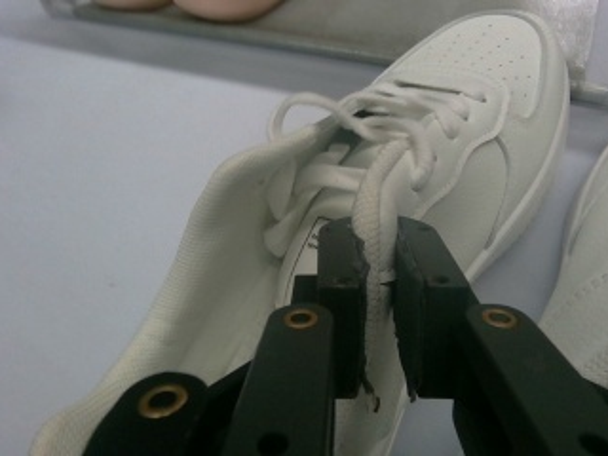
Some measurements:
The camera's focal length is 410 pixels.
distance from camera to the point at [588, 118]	24 centimetres
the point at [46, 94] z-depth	34 centimetres
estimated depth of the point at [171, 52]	34 centimetres
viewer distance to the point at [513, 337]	6 centimetres
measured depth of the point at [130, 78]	33 centimetres
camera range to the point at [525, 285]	19 centimetres
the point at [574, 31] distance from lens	27 centimetres
